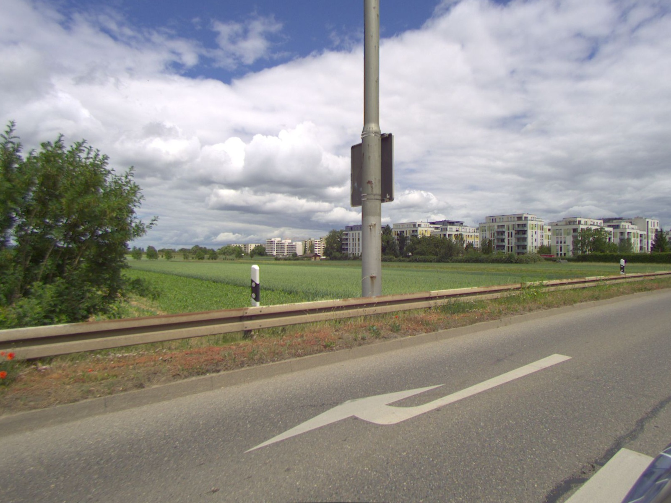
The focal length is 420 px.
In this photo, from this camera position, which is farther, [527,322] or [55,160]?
[527,322]

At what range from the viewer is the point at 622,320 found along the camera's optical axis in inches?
352

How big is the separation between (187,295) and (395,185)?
771 inches

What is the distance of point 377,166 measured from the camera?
7.71m

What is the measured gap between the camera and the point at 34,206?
4.63m

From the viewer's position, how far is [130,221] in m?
5.34

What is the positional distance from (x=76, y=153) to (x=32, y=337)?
1210cm

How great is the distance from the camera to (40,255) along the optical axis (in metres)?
5.11

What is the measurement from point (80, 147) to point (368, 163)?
4.65 m

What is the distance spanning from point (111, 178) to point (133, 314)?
46.3ft

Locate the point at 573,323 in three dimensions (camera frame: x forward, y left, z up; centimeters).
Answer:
(844, -485, -141)

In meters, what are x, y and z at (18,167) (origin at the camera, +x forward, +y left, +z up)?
(4.23, 3.21, 0.82)

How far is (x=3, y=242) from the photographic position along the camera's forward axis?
4853mm

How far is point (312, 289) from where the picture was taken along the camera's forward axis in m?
25.7

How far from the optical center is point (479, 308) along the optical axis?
8.60m

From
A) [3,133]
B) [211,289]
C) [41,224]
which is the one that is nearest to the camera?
[3,133]

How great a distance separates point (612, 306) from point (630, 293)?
3074 millimetres

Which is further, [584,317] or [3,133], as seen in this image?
[584,317]

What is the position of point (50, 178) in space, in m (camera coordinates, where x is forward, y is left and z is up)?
(4.54, 3.09, 0.76)

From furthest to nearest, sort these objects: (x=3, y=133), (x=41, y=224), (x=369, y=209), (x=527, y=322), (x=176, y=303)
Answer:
(x=176, y=303) → (x=527, y=322) → (x=369, y=209) → (x=41, y=224) → (x=3, y=133)

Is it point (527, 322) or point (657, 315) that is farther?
point (657, 315)

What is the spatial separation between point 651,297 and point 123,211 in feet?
50.0

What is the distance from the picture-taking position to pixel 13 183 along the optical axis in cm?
436
